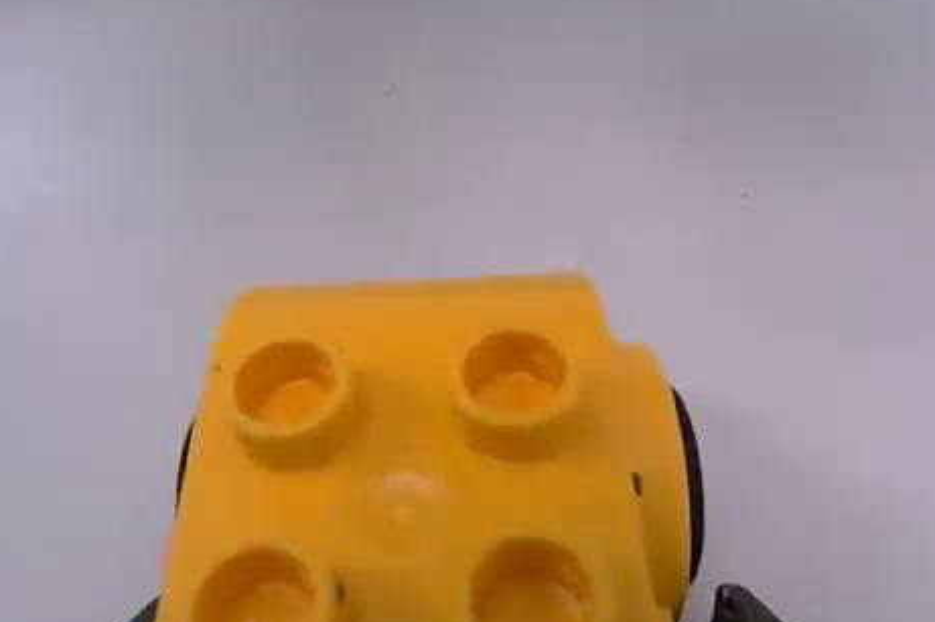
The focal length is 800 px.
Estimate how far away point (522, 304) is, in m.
0.078
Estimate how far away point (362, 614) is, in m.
0.063
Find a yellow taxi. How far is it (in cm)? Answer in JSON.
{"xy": [408, 525], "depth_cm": 6.7}
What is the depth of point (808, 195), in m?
0.150
